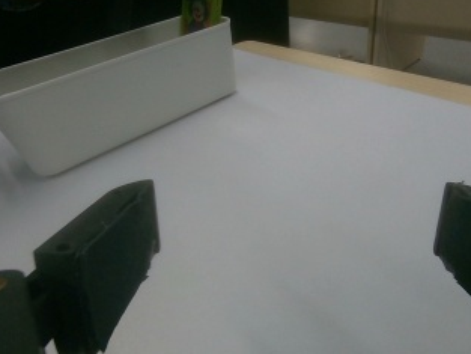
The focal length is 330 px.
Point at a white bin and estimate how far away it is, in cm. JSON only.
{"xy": [106, 76], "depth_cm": 32.7}
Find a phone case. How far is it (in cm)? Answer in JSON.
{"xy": [199, 11], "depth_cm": 40.8}
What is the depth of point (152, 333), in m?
0.20
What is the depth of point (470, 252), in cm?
8.2
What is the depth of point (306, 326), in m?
0.19
